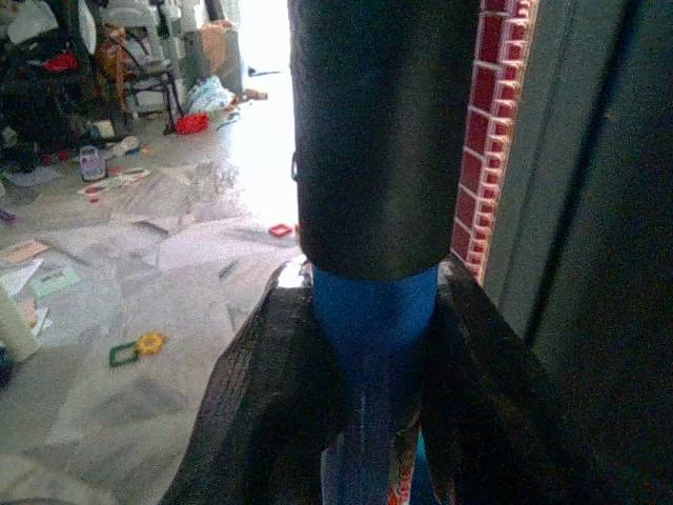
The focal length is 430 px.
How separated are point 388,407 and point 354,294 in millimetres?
24

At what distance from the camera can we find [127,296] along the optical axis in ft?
4.234

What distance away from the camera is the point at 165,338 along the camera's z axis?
113.9 centimetres

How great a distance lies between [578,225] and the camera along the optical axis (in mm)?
513

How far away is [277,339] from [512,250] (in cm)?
53.5

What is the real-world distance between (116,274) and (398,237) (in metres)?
1.520

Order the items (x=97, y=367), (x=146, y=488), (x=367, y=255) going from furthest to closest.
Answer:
(x=97, y=367) > (x=146, y=488) > (x=367, y=255)

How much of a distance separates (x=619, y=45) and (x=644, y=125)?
0.270 ft

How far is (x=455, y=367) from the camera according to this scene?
0.064m

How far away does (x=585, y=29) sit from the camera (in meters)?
0.399

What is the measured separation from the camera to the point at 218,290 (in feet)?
4.273

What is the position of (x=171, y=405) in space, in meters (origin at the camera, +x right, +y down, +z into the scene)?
(-0.366, 0.353, 0.958)

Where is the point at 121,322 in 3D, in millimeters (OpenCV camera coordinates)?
(-598, 209, 1196)

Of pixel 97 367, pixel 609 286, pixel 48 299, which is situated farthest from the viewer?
pixel 48 299

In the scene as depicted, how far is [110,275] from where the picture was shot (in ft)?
4.555

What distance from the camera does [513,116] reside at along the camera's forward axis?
17.48 inches

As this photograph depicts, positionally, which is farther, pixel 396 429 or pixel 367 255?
pixel 396 429

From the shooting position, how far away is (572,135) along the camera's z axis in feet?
1.521

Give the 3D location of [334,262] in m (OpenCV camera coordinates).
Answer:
(0.000, 0.002, 0.062)

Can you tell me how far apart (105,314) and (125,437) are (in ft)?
1.470

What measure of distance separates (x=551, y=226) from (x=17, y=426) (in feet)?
3.638

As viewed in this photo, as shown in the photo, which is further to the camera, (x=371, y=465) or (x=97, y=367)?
(x=97, y=367)

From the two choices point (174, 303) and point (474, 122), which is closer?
point (474, 122)
